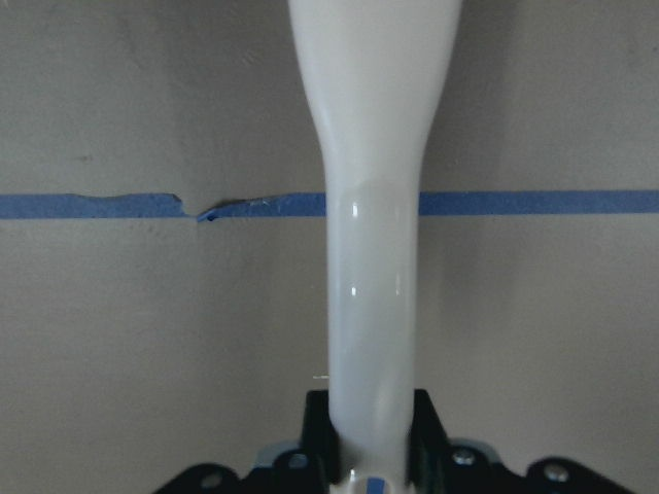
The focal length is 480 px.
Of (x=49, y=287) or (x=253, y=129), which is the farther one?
(x=49, y=287)

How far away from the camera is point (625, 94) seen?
0.16m

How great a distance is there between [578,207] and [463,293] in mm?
57

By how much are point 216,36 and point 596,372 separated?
8.82 inches

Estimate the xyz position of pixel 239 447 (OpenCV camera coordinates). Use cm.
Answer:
(-5.0, 10.7, 24.9)

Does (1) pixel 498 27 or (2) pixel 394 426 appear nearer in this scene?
(2) pixel 394 426

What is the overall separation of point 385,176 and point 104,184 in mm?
112

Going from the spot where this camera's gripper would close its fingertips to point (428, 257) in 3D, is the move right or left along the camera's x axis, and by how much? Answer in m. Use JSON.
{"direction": "right", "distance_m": 0.027}

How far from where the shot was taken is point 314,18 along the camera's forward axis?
11.1 cm

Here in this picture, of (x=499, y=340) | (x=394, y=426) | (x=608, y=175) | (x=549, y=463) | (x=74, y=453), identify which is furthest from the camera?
(x=74, y=453)

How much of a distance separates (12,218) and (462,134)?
17.0 cm

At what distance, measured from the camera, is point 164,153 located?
0.555 feet

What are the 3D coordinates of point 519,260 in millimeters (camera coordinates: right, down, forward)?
(76, 7, 198)

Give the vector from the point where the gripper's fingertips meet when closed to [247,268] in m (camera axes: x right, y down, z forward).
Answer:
(-0.047, -0.050, 0.035)

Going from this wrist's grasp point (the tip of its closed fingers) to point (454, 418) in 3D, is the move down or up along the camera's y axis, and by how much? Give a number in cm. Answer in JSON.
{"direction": "down", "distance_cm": 3.0}

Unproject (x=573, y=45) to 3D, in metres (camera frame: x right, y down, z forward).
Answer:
(0.078, -0.065, 0.156)

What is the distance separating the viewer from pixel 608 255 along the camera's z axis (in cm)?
19.8

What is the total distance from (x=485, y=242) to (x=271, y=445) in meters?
0.15

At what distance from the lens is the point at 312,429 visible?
13.0 centimetres

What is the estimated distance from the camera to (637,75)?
0.16m

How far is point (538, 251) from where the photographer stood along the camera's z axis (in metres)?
0.20

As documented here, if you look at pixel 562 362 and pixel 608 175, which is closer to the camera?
pixel 608 175

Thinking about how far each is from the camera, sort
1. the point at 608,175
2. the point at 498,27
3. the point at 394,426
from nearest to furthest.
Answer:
1. the point at 394,426
2. the point at 498,27
3. the point at 608,175

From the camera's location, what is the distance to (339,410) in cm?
13.1

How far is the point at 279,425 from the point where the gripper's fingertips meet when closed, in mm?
97

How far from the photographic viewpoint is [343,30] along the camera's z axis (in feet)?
0.36

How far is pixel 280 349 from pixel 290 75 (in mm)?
120
